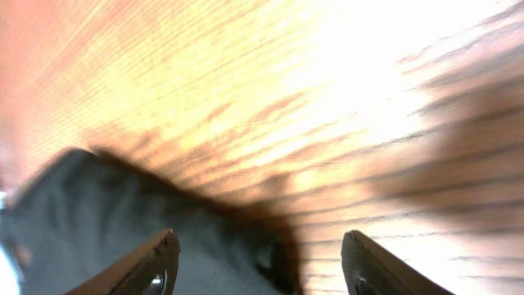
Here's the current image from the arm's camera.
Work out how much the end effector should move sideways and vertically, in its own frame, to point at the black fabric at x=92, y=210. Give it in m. 0.125 left, 0.053 down
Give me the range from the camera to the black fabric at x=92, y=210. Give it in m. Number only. 0.196
